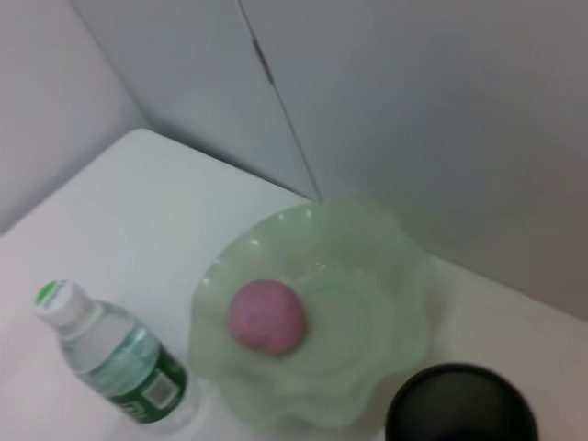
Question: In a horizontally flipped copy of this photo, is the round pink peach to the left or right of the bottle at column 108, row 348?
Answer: Left

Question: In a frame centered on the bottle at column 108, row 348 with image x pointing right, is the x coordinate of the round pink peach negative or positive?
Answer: Positive

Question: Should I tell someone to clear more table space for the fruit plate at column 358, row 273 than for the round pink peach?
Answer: Yes

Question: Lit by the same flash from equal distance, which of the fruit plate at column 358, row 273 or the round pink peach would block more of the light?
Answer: The fruit plate

